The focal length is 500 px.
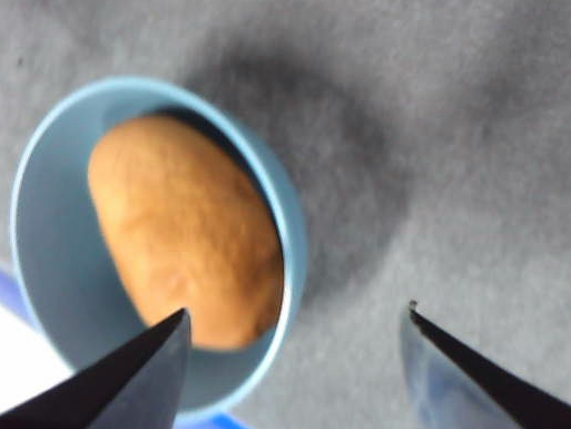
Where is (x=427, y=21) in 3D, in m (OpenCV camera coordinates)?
(0.052, -0.070, 0.182)

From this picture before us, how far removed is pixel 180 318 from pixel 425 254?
0.354ft

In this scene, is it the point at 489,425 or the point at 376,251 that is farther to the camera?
the point at 376,251

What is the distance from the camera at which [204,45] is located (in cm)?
22.0

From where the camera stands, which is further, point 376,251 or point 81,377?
point 376,251

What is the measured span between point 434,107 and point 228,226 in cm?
8.7

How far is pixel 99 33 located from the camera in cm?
24.2

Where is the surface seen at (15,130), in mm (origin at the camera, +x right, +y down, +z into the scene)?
(-144, -44, 275)

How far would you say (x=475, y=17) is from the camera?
0.175m

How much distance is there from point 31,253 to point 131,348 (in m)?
0.124

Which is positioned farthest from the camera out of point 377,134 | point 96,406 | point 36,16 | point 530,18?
point 36,16

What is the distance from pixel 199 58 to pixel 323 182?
78 millimetres

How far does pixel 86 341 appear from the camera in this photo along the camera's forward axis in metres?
0.208

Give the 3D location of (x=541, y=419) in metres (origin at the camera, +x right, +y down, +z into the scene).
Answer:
(0.041, 0.033, 0.079)

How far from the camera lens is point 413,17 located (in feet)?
0.603

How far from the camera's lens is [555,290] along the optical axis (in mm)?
176

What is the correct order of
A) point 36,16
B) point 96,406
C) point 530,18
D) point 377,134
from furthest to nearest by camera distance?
point 36,16, point 377,134, point 530,18, point 96,406

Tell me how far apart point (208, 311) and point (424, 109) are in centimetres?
10.7

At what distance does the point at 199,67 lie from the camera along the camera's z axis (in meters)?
0.223

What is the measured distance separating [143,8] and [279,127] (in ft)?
0.280

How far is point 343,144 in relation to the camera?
0.201 meters

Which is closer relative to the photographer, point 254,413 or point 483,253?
point 483,253

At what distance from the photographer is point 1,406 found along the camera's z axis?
319 millimetres
